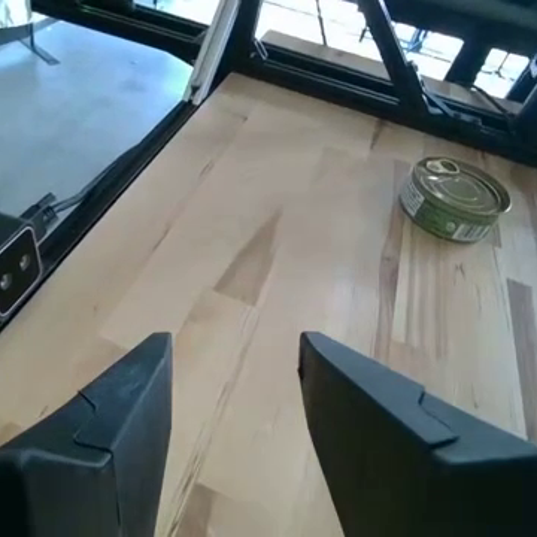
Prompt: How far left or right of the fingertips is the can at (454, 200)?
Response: Just about 20.3 centimetres right.

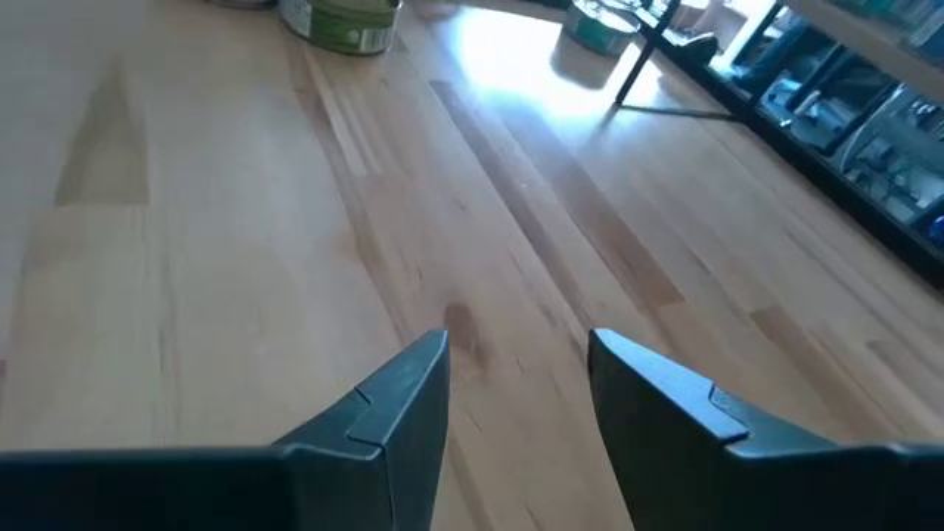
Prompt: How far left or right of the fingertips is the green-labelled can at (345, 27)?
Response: Just about 10.7 centimetres left.

